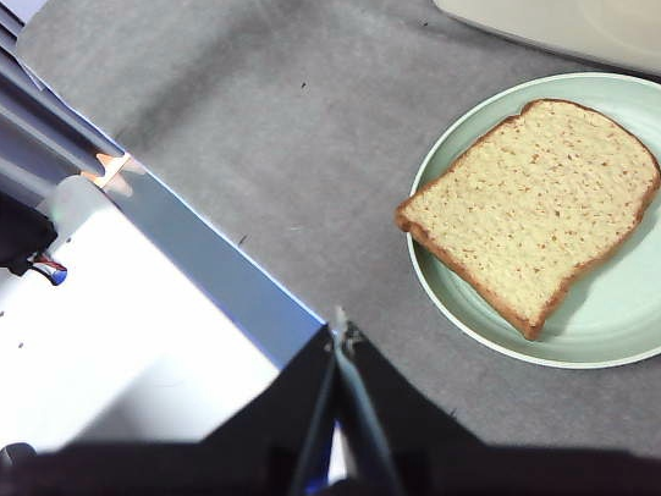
The point at (646, 390) and the point at (59, 126): how much farther off is the second one? A rough figure will do. Answer: Approximately 1.26 m
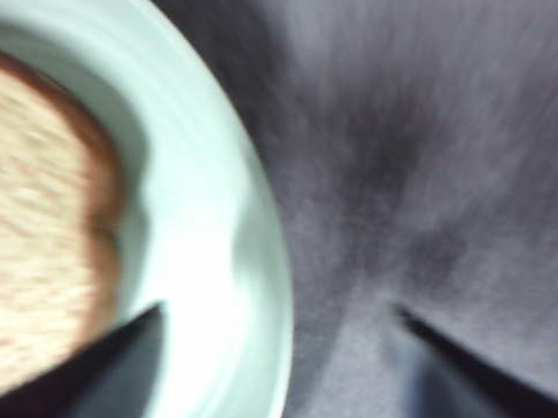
The point at (130, 346) and the point at (411, 299): how much farther off is the second one? A rough figure will do. Answer: Approximately 0.04 m
